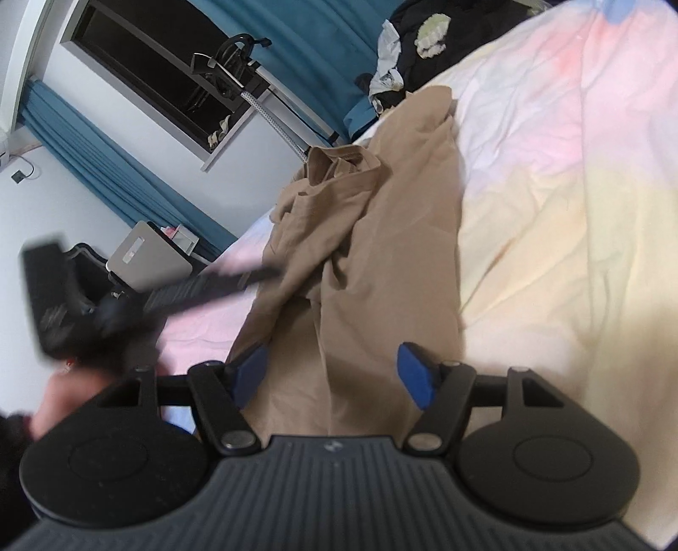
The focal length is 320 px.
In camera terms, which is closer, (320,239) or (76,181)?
(320,239)

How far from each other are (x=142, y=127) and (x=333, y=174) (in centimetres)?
178.1

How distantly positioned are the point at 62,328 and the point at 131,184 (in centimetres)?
191.9

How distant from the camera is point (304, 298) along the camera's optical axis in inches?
11.35

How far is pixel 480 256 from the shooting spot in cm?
18.4

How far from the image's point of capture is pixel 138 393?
68 mm

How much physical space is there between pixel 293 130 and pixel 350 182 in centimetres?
106.9

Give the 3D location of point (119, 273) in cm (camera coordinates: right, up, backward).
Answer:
(-82.6, 0.2, -102.4)

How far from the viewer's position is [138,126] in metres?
1.447

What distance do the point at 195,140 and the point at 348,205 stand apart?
5.637 ft

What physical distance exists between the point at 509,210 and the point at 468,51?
2.555ft

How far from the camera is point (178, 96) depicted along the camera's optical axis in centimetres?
144.9

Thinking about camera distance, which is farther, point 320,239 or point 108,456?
point 320,239

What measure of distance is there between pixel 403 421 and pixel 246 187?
5.734 feet

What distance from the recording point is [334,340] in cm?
18.9

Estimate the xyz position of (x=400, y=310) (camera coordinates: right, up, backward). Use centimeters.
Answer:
(3.9, -2.1, -18.0)

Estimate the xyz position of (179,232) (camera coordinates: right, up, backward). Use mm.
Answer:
(-903, 245, -1709)

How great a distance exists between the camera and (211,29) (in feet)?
3.753

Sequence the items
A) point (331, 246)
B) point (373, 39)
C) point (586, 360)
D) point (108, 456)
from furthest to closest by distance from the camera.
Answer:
point (373, 39), point (331, 246), point (586, 360), point (108, 456)

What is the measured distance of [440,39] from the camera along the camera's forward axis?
2.330ft

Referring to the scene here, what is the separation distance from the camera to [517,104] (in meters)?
0.229

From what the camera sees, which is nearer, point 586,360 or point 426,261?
point 586,360

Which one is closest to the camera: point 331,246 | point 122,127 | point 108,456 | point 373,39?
point 108,456
